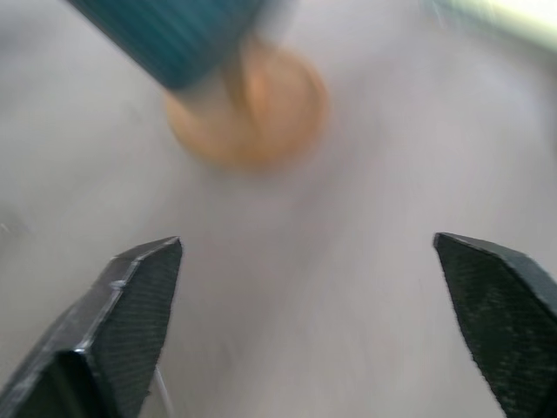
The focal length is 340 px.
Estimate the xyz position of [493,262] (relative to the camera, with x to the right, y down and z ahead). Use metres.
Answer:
(0.047, 0.012, 0.073)

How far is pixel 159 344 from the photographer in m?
0.080

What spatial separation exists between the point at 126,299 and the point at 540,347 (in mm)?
77

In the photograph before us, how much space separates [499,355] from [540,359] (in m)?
0.011

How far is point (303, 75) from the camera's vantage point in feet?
0.865

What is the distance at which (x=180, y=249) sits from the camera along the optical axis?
9.7cm

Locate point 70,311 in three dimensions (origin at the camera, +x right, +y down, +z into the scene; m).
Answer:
(-0.037, 0.018, 0.061)

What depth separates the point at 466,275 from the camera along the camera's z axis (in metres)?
0.084

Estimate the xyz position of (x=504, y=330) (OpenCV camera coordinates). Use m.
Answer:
(0.047, 0.025, 0.070)

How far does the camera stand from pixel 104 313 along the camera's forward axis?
0.060 metres

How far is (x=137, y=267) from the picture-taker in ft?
0.234

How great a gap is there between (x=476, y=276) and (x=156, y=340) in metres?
0.076

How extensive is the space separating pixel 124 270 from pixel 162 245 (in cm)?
1.7

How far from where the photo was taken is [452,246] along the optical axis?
0.089 meters

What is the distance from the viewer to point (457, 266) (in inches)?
3.45

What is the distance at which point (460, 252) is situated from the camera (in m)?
0.085

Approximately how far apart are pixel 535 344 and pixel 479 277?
0.062 feet
